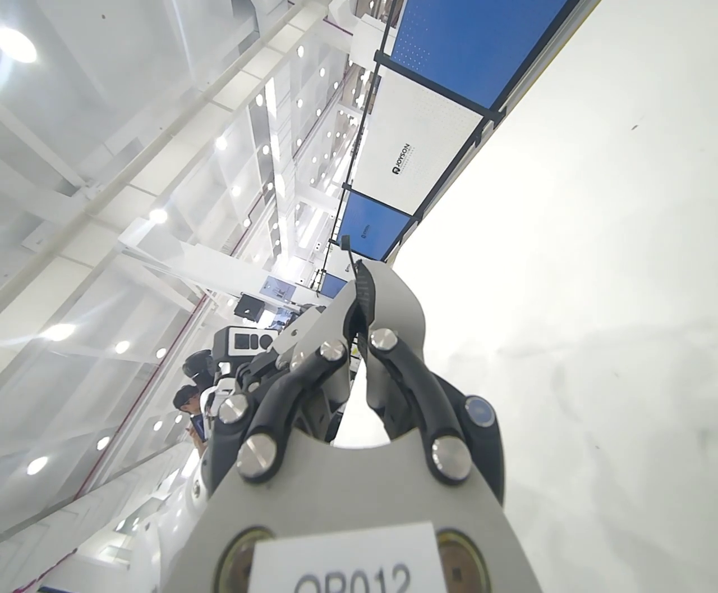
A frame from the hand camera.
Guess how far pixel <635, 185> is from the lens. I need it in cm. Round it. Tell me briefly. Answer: Pixel <635, 185> sits 15 centimeters from the camera.
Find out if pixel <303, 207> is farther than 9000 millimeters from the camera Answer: No.
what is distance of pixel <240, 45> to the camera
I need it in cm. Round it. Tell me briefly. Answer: Relative to the camera, pixel <240, 45> sits at a depth of 442 centimeters.
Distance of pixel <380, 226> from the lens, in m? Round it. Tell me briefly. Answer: The distance from the camera to pixel <380, 226> is 3.45 meters.
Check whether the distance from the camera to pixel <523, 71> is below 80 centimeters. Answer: No.
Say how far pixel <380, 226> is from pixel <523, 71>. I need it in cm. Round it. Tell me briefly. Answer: Between pixel <380, 226> and pixel <523, 71>, the distance is 204 centimeters.
